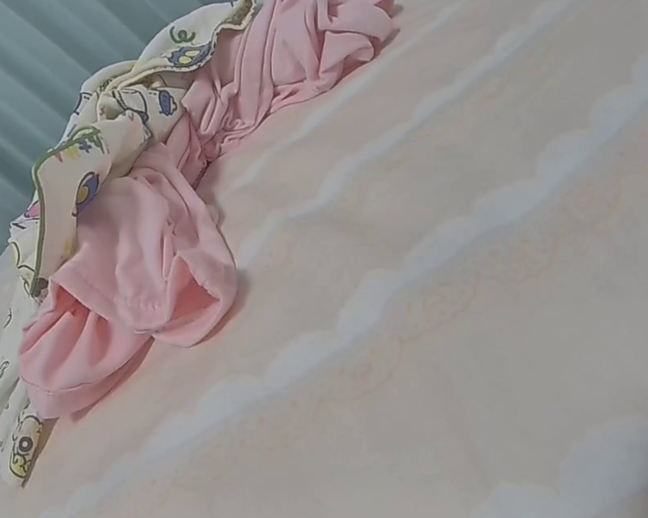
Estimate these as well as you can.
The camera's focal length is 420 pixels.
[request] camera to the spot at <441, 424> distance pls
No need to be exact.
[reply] About 10 centimetres
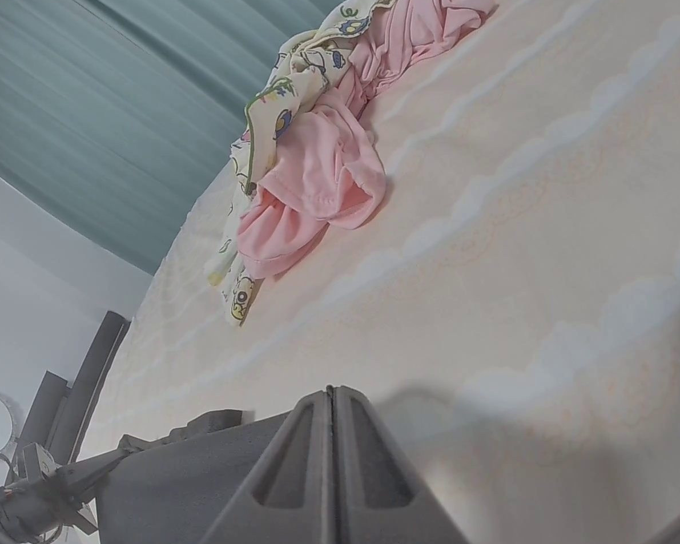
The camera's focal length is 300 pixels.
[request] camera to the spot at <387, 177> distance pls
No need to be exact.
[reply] About 19 centimetres
